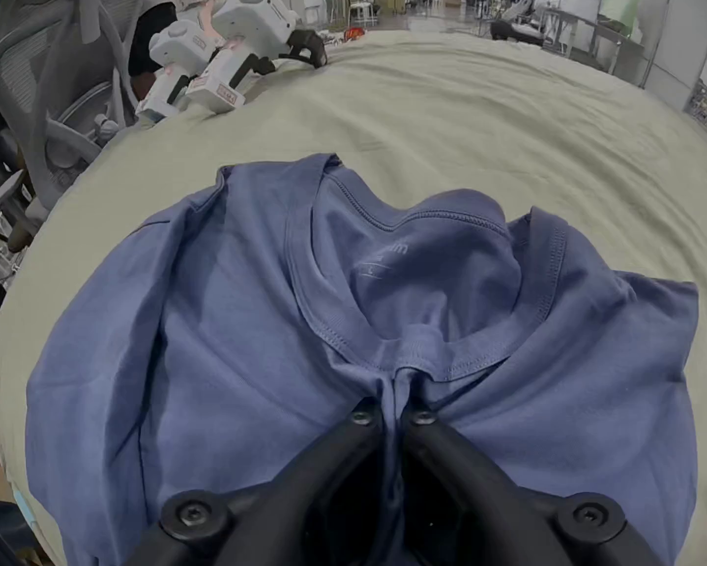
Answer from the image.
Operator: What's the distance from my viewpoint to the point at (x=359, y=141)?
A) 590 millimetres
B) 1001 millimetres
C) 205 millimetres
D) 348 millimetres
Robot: C) 205 millimetres
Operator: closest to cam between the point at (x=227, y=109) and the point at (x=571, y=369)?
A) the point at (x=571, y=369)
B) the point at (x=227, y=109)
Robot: A) the point at (x=571, y=369)
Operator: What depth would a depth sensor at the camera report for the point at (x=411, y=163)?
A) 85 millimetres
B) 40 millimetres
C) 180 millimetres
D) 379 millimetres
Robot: C) 180 millimetres
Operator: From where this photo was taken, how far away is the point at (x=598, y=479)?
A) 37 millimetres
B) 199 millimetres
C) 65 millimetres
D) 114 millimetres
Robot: C) 65 millimetres
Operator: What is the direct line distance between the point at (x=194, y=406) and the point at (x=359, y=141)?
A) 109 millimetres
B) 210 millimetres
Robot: B) 210 millimetres
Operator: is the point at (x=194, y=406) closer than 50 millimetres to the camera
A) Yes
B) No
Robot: B) No
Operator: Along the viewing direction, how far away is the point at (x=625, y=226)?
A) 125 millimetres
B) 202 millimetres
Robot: A) 125 millimetres
